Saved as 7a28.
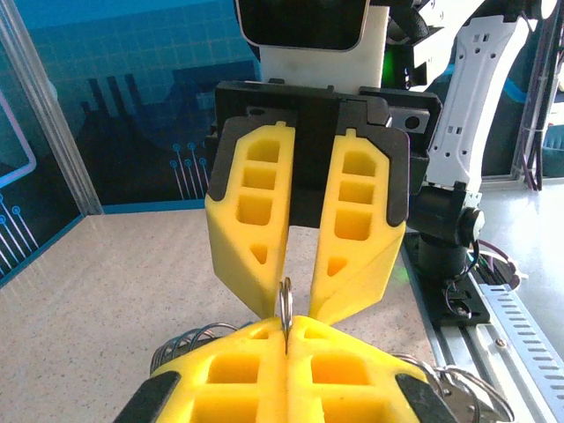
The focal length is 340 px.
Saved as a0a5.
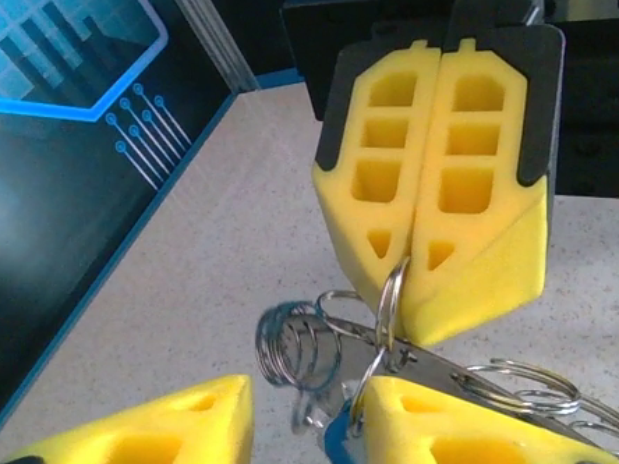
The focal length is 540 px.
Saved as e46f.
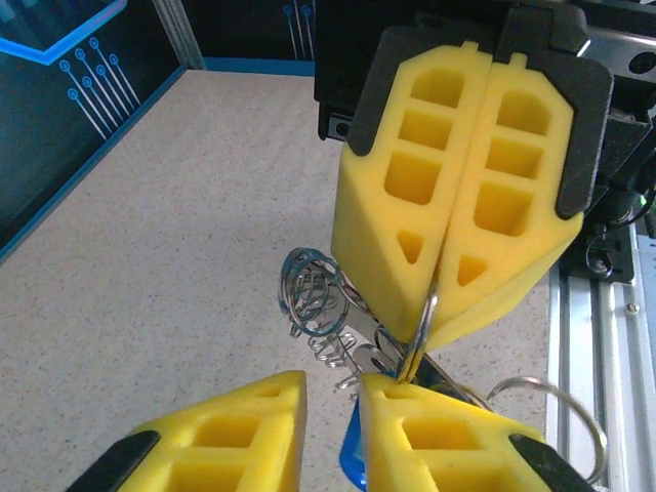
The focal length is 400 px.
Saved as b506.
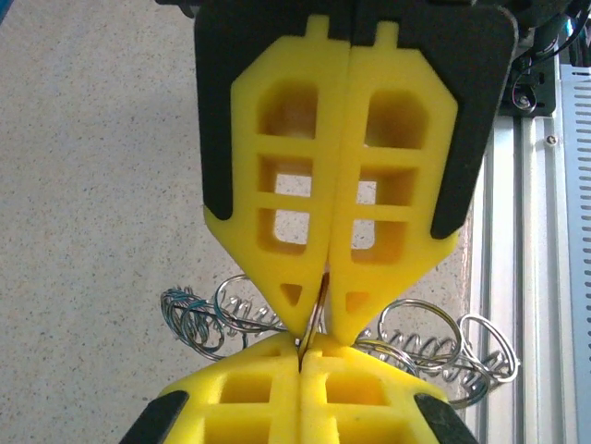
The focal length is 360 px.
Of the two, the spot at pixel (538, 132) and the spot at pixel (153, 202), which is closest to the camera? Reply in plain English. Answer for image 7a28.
Pretty sure it's the spot at pixel (538, 132).
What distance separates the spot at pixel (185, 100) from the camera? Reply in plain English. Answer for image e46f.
It's 76.1 cm away.
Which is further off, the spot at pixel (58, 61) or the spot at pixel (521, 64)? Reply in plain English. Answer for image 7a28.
The spot at pixel (58, 61), it's more distant.
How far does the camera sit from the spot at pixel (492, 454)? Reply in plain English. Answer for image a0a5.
Estimated at 7.3 cm.
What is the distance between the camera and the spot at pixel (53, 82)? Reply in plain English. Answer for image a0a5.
The spot at pixel (53, 82) sits about 71.3 cm away.
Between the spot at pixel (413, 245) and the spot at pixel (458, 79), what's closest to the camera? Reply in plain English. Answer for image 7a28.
The spot at pixel (458, 79), I think.
